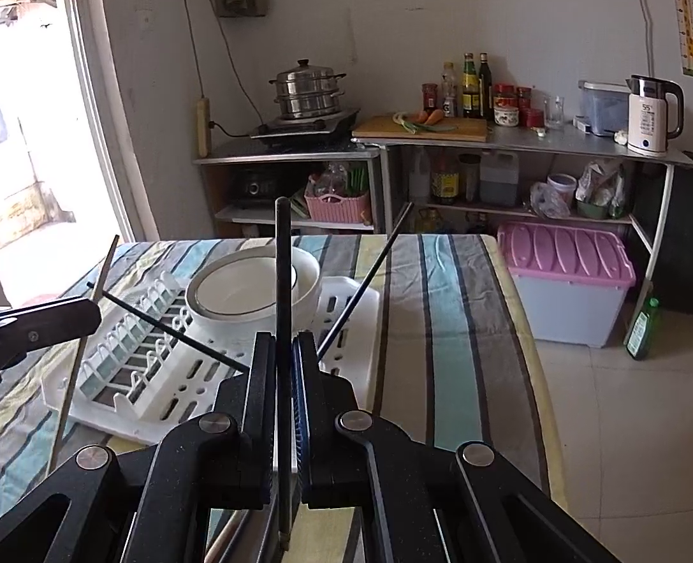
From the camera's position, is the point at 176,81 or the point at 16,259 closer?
the point at 176,81

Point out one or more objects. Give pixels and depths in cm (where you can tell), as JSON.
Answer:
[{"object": "black chopstick", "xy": [282, 264], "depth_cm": 14.3}, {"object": "pink-lidded box", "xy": [565, 277], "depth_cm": 115.1}, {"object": "green bottle", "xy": [642, 321]}]

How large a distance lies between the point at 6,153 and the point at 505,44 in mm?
3097

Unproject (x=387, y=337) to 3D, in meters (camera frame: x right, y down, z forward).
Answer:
(0.048, 0.064, 0.449)

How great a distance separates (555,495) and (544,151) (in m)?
1.037

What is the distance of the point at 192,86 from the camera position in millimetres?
1309

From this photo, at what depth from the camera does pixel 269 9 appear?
1.425 metres

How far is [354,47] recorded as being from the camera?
56.78 inches

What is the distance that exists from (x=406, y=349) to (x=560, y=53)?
143.5 cm

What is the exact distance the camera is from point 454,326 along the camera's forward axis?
0.453m

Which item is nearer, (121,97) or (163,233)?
(121,97)

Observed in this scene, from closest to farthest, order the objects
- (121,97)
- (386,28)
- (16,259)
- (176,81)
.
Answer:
(121,97) → (176,81) → (386,28) → (16,259)

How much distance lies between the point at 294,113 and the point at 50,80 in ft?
7.209

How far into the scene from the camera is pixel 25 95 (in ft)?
6.246

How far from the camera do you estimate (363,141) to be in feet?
3.956

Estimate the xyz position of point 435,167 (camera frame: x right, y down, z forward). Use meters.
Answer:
(0.362, -0.441, 1.488)

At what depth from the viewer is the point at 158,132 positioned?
121.5 cm

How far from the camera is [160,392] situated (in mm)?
380
